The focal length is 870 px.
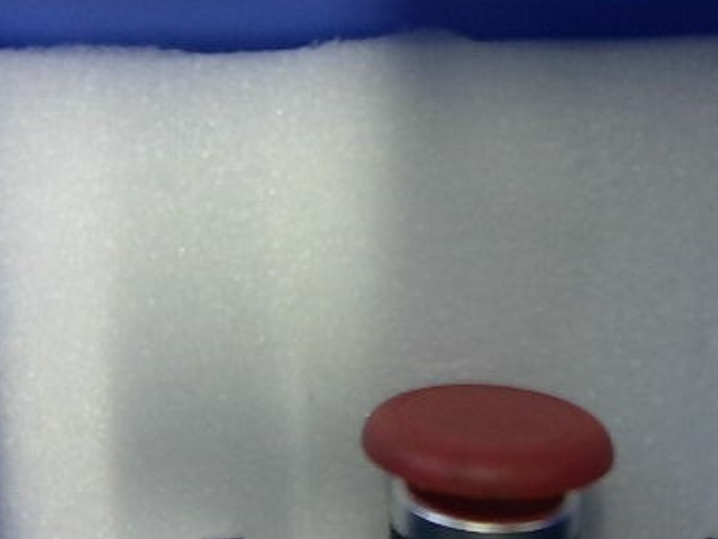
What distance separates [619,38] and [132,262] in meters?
0.093

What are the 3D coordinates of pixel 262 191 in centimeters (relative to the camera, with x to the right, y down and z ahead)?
(-1.7, -1.4, 15.4)

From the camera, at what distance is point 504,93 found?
0.489ft

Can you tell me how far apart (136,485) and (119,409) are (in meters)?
0.014

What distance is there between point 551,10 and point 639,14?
15 mm

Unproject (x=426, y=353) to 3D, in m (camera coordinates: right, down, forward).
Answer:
(0.012, 0.015, 0.155)

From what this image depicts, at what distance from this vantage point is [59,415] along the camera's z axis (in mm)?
161

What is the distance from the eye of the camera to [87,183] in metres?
0.156

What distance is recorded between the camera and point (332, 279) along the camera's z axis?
154 millimetres

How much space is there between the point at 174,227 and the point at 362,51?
4.5 centimetres

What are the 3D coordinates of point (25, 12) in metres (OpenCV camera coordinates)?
(-0.056, -0.043, 0.149)

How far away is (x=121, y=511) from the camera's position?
162 mm

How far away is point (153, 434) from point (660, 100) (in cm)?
10.7

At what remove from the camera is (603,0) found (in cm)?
14.2

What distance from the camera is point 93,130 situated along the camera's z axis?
6.10 inches

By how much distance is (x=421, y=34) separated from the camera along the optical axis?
0.489ft

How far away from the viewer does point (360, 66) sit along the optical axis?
0.150 meters

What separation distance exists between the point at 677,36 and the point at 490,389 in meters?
0.069
